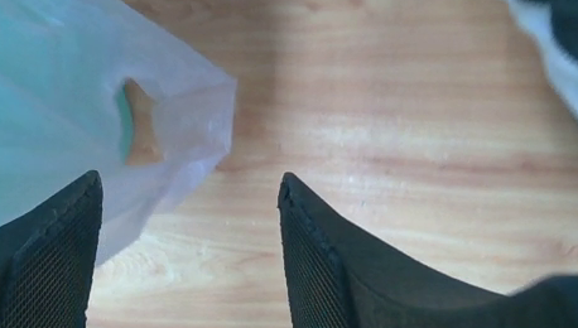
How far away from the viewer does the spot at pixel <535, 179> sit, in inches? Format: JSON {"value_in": 15.4}
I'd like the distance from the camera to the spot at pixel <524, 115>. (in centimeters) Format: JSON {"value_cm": 38.4}
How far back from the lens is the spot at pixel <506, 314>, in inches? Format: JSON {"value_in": 1.7}
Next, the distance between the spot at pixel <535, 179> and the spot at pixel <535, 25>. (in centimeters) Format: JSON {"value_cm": 13.6}
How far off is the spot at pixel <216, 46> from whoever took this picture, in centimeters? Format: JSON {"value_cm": 37.7}
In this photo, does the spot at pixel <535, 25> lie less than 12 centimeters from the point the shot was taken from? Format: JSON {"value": false}
